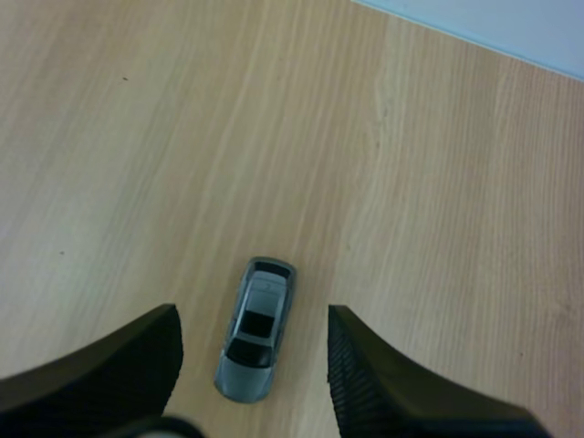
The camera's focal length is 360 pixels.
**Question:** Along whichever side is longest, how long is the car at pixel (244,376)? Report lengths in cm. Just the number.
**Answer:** 6.7

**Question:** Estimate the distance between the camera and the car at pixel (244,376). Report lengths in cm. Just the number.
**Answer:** 16.0

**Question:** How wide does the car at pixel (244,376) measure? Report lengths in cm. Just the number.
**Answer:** 2.5

